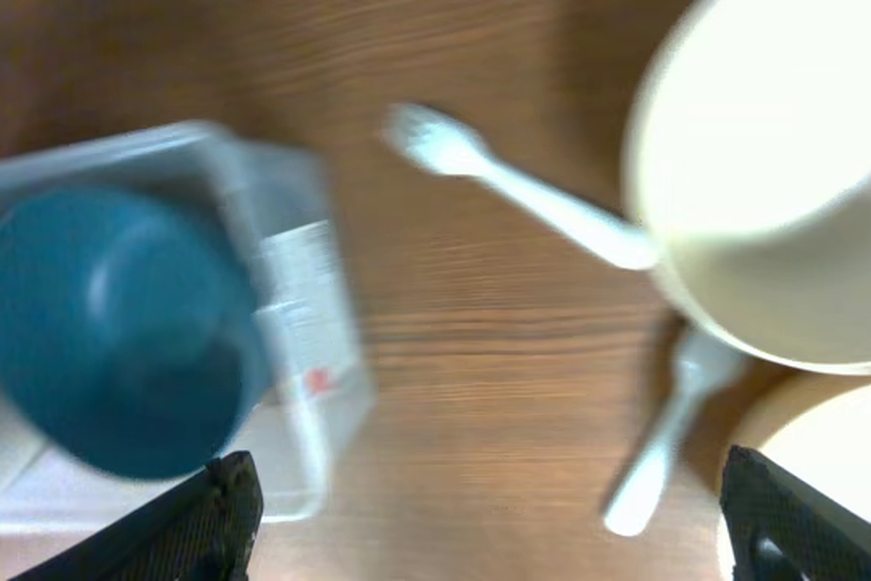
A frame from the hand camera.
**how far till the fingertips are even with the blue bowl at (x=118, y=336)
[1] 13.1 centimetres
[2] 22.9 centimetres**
2

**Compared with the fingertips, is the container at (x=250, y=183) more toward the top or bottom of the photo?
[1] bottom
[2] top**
2

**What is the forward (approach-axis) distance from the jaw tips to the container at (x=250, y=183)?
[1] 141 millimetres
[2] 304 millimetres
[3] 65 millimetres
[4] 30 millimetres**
1

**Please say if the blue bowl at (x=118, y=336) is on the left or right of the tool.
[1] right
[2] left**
2

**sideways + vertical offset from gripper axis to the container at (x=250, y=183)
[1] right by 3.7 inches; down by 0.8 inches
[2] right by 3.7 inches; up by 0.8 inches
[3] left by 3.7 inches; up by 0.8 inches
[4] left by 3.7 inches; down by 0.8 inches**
3

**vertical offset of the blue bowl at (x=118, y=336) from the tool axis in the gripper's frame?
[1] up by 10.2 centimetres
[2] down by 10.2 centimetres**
2

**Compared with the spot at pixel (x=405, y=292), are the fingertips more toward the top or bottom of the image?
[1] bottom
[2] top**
1

